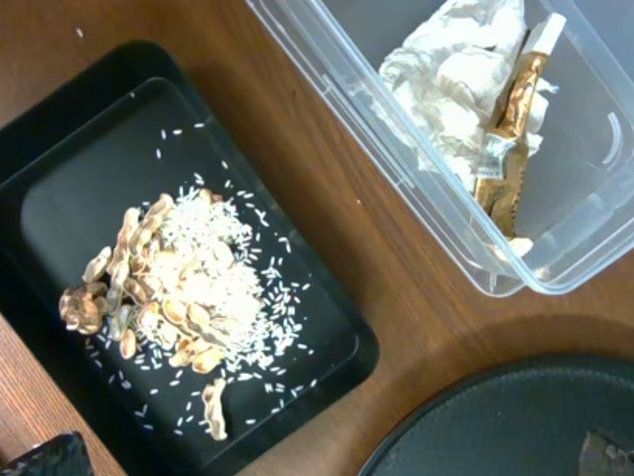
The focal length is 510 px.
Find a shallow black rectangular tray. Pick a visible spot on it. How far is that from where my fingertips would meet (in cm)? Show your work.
Where the fingertips would meet: at (331, 457), depth ≈ 9.5 cm
Shallow black rectangular tray: at (30, 200), depth ≈ 35.8 cm
Ahead = object depth - fingertip depth = 35.8 - 9.5 = 26.3 cm
Right of the fingertips ≈ -21.9 cm
Down from the fingertips ≈ -9.0 cm
Total distance = sqrt(ahead^2 + right^2 + down^2) = sqrt(26.3^2 + (-21.9)^2 + (-9.0)^2) = 35.4 cm
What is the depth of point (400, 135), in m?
0.36
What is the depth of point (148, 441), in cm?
36.6
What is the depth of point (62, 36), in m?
0.36
